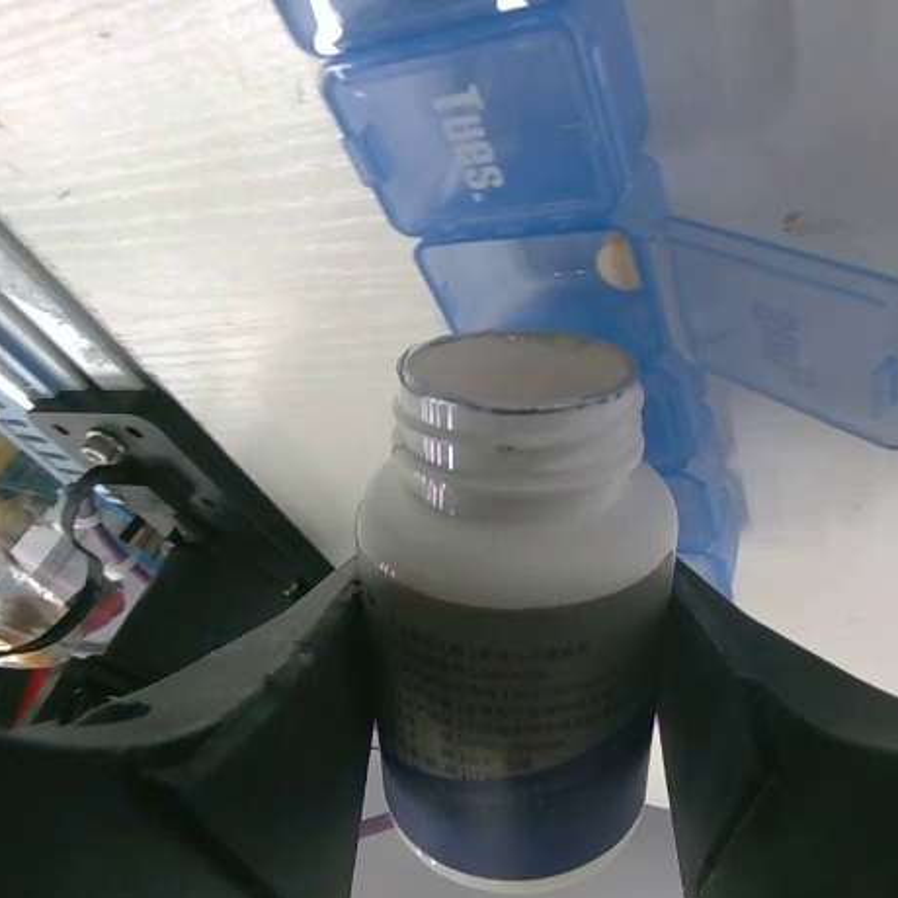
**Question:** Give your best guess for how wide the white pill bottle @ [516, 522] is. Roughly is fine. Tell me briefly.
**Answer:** Width-wise, the white pill bottle @ [516, 522] comes in at 4 cm.

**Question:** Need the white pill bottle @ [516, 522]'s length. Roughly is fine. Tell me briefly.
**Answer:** The real-world length of the white pill bottle @ [516, 522] comes to approximately 9 cm.

